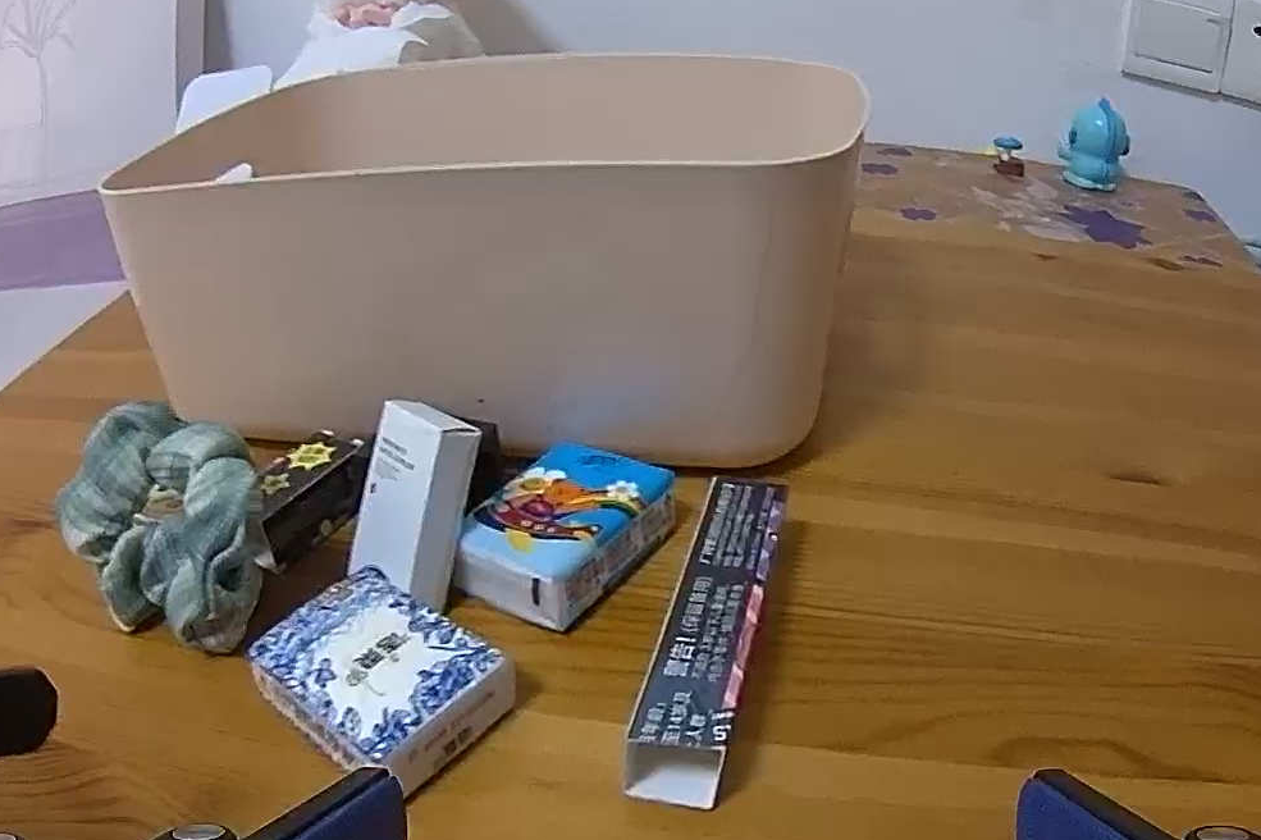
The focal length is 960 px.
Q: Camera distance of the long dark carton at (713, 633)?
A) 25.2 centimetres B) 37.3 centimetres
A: A
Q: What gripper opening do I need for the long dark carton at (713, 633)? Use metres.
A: 0.025 metres
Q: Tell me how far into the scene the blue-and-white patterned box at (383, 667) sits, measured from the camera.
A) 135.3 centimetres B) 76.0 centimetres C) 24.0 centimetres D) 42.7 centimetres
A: C
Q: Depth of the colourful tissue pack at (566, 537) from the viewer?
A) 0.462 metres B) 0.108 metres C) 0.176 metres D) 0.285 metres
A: D
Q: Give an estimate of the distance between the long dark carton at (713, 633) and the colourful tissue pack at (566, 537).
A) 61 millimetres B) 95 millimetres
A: A
